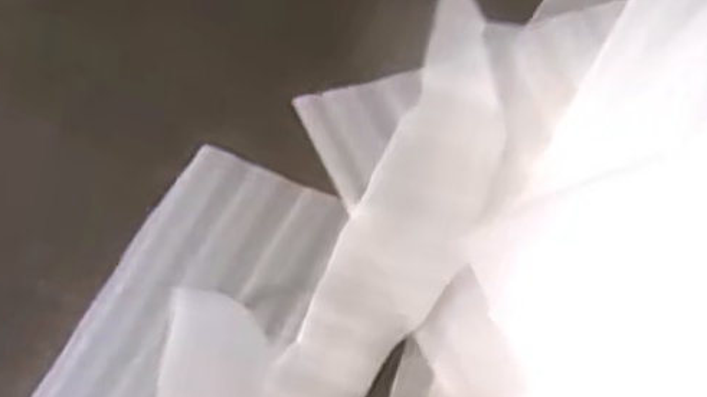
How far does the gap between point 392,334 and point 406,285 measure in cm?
3.1

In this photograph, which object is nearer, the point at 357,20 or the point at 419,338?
the point at 419,338

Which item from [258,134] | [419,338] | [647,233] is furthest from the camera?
[258,134]

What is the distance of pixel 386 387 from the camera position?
57.0 cm

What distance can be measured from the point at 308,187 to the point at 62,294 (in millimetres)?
165

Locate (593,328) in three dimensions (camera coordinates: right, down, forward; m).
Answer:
(0.113, 0.061, 0.455)

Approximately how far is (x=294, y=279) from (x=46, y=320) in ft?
0.502

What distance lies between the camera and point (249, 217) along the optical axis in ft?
2.040

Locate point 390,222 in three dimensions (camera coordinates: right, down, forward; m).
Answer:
(0.023, 0.015, 0.603)

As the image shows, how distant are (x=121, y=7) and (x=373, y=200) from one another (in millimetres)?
225

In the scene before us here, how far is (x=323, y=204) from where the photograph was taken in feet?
2.025

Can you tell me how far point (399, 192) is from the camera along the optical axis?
23.86 inches

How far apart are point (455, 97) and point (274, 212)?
0.439 feet

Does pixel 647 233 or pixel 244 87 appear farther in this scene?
pixel 244 87

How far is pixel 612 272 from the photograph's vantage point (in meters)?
0.464

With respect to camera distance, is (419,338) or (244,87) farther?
(244,87)

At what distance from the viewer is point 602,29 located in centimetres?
60.9

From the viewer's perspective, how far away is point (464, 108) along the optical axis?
1.987ft

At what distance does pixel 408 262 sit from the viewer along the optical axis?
59.4 cm

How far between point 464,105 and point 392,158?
0.181 ft

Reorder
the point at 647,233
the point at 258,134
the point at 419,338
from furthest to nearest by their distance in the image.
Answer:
the point at 258,134 > the point at 419,338 > the point at 647,233

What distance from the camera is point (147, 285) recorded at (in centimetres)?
60.8

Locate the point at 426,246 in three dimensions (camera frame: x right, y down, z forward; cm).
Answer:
(4.5, 2.9, 59.6)
